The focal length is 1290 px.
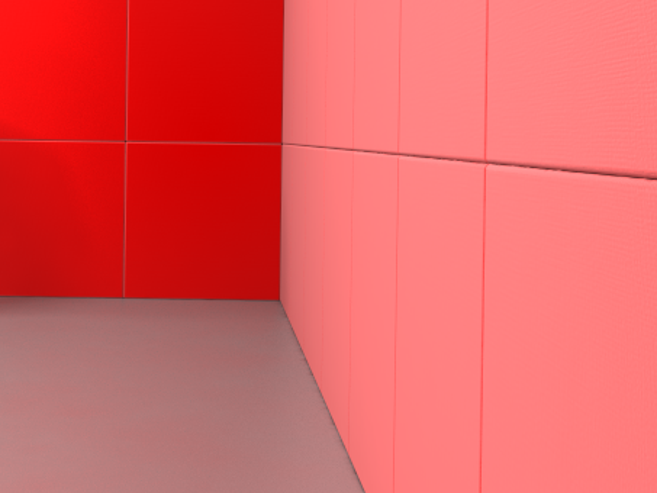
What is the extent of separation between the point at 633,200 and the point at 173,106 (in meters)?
3.40

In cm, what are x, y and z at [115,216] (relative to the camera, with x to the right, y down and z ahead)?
(-68, -9, 406)

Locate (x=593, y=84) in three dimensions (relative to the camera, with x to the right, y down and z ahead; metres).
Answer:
(0.16, -0.10, 0.81)

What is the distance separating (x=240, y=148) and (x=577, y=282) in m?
3.28

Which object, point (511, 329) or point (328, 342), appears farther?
point (328, 342)

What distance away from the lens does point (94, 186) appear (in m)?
4.05

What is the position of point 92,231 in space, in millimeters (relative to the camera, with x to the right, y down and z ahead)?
(-752, -47, 4060)

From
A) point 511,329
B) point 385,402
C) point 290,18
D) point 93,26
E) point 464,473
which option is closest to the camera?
point 511,329

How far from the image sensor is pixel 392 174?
65.5 inches

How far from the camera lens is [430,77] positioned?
1385 mm

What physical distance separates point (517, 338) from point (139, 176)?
315cm

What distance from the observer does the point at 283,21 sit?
4060mm

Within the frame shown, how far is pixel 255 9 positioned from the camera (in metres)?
4.05

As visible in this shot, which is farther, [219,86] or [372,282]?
[219,86]

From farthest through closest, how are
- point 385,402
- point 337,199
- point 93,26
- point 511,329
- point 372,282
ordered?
point 93,26, point 337,199, point 372,282, point 385,402, point 511,329

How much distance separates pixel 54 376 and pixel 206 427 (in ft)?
1.85

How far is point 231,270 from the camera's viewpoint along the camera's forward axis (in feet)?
13.5

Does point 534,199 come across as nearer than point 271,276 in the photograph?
Yes

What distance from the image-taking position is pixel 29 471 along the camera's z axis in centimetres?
198

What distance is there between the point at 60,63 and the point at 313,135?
143 cm

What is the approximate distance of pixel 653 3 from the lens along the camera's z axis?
700 millimetres

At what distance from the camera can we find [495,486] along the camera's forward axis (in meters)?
1.08

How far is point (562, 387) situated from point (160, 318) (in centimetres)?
286
